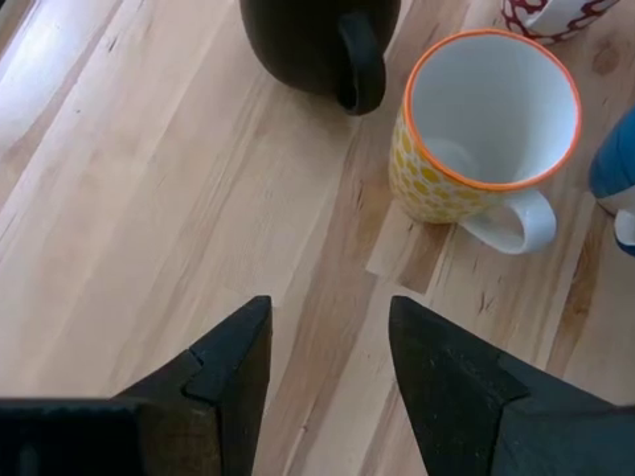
At what distance from the camera does the surface at x=304, y=451 appear?
(a) 14.6 cm
(b) 27.3 cm
(c) 7.8 cm
(b)
Check: the orange-rimmed yellow mug near x=483, y=126 nearer than 19 cm to camera?
(a) Yes
(b) No
(b)
Work out whether the surface at x=472, y=443 or the surface at x=41, y=187 is the more distant one.
(a) the surface at x=41, y=187
(b) the surface at x=472, y=443
(a)
